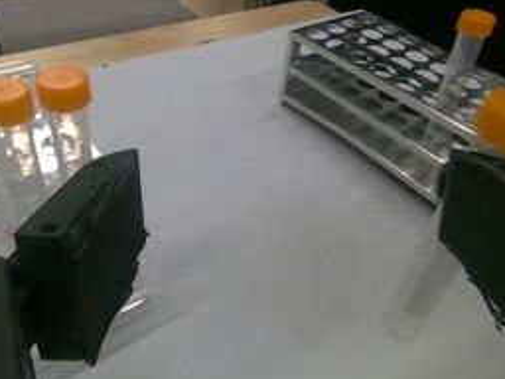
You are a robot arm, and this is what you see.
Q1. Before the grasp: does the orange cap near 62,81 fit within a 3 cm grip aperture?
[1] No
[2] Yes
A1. 2

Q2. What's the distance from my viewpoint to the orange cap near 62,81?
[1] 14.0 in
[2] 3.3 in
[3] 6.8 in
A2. 3

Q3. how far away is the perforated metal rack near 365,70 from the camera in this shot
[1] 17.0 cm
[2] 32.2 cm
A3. 2

